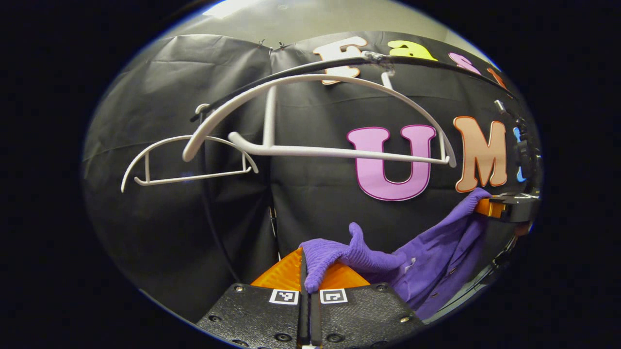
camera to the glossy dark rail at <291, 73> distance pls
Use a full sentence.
The camera sees the glossy dark rail at <291, 73> at a depth of 18 cm.
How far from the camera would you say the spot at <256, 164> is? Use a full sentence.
The picture puts the spot at <256, 164> at a depth of 60 cm.
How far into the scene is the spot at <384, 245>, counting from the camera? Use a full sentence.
The depth of the spot at <384, 245> is 49 cm.
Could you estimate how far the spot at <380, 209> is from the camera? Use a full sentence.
The z-distance from the camera to the spot at <380, 209> is 49 cm.
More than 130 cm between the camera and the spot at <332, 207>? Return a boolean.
False
